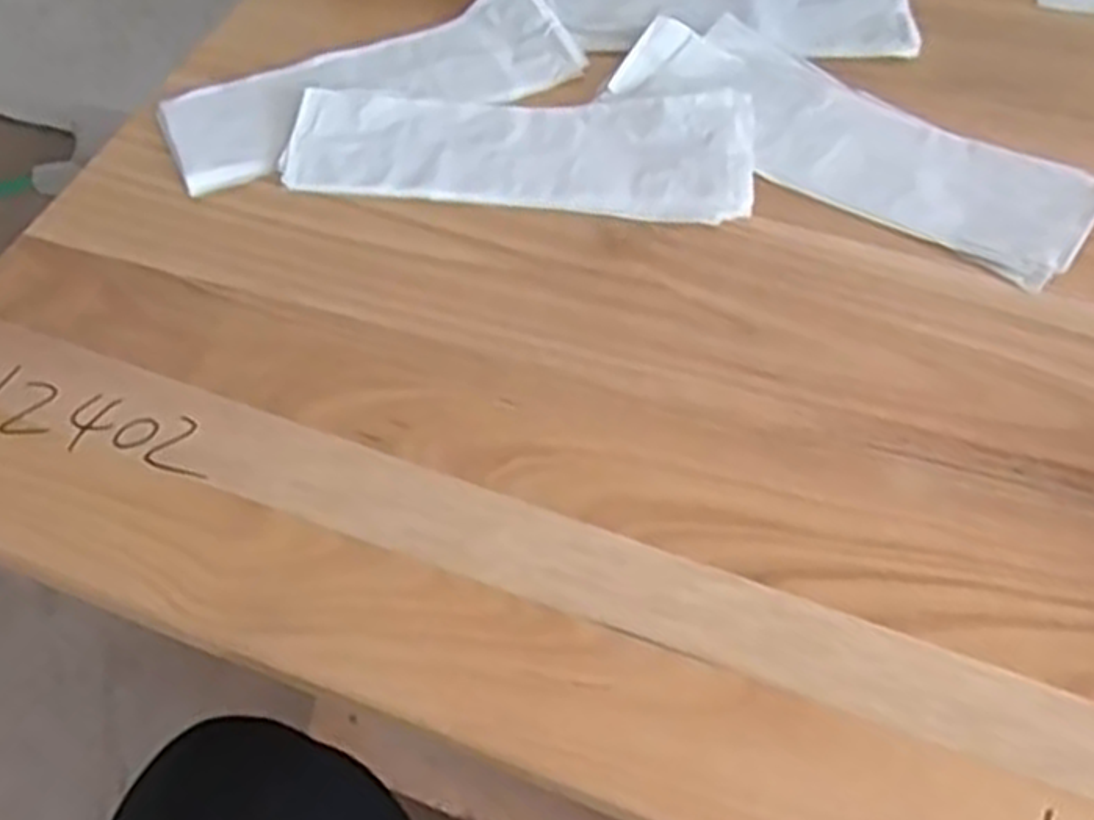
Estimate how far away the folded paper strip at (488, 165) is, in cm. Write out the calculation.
Opposite edges: (283, 153), (755, 156)
Real span ≈ 27.1 cm
Span in pixels = √((755 - 283)² + (156 - 153)²) = 472 px
Focal length ≈ 1120 px
Depth = focal length · real span / span in pixels = 1120 · 27.1 / 472 = 64.3 cm
